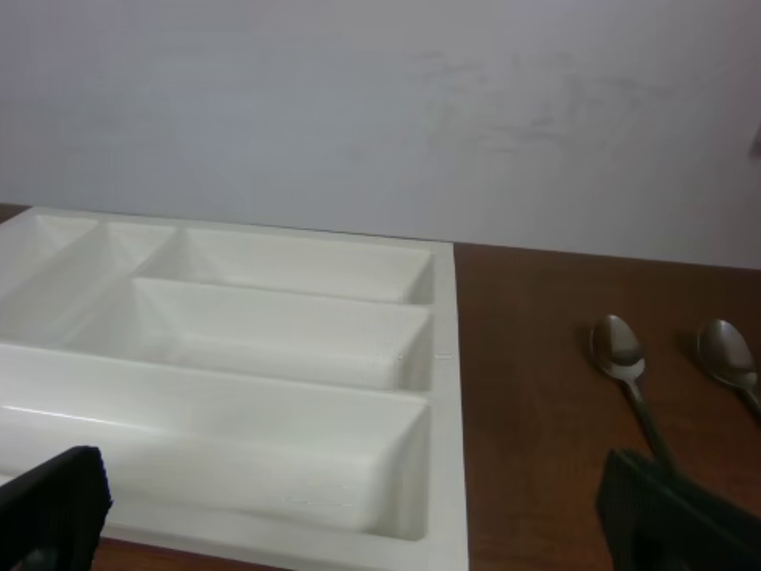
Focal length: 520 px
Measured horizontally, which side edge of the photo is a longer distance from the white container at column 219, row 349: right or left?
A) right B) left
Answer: A)
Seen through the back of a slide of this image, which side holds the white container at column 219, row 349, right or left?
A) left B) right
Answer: B)
